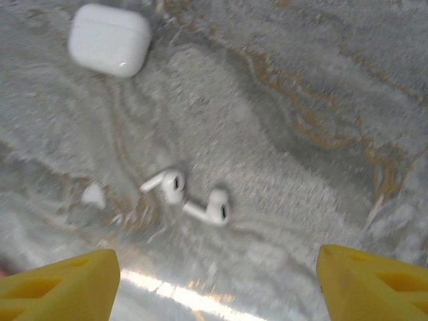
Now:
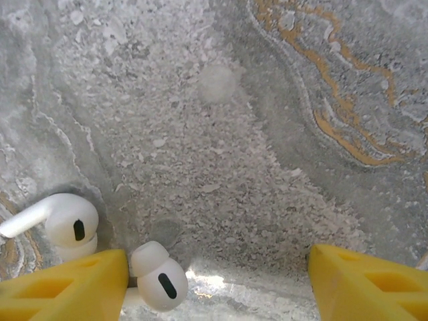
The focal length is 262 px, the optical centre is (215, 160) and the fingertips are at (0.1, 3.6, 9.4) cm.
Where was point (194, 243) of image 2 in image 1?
[233, 196]
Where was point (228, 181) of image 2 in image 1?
[249, 160]
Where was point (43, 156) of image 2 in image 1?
[160, 153]
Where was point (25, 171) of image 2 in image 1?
[152, 160]
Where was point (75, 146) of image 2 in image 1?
[175, 147]
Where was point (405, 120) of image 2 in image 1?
[345, 121]
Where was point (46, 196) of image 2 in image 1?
[160, 171]
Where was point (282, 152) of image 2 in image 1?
[277, 143]
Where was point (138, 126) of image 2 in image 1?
[204, 135]
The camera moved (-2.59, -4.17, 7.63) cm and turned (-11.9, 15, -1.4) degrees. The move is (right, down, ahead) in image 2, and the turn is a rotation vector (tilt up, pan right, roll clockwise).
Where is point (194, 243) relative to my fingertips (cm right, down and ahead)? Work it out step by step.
Match in image 1: (233, 196)
Lens distortion: small
With the camera's turn undone = (233, 196) rotated by (11.9, -15, 1.4) degrees = (163, 141)
Shift in y = 141 − 243 = -102 px
Pixels from centre = 141 − 160 = -19 px
Depth = (focal length × move down − pixels from centre × move ahead) ÷ shift = (262 × (-4.17) − (-19) × 7.63) ÷ (-102) = (-1092.54 − (-144.97)) ÷ (-102) = -947.57 ÷ (-102) = 9.3 cm
Right of the camera = (x − centre x) × depth ÷ focal length = (194 − 215) × 9.3 ÷ 262 = -0.7 cm
Down from the camera = (y − centre y) × depth ÷ focal length = (243 − 160) × 9.3 ÷ 262 = 2.9 cm
From the fingertips = (right, down, depth) − fingertips = (-0.7, 2.9, 9.3) − (0.1, 3.6, 9.4) = (-0.8, -0.7, -0.1) cm
If I closed now, would that point be between the fingertips? yes
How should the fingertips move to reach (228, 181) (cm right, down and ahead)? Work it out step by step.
Match in image 1: (249, 160)
Lens distortion: small
With the camera's turn undone = (249, 160) rotated by (11.9, -15, 1.4) degrees = (180, 104)
Shift in y = 104 − 181 = -77 px
Pixels from centre = 104 − 160 = -56 px
Depth = (focal length × move down − pixels from centre × move ahead) ÷ shift = (262 × (-4.17) − (-56) × 7.63) ÷ (-77) = (-1092.54 − (-427.28)) ÷ (-77) = -665.26 ÷ (-77) = 8.6 cm
Right of the camera = (x − centre x) × depth ÷ focal length = (228 − 215) × 8.6 ÷ 262 = 0.4 cm
Down from the camera = (y − centre y) × depth ÷ focal length = (181 − 160) × 8.6 ÷ 262 = 0.7 cm
From the fingertips = (right, down, depth) − fingertips = (0.4, 0.7, 8.6) − (0.1, 3.6, 9.4) = (0.3, -2.9, -0.8) cm
If I closed now, would that point be between the fingertips? no
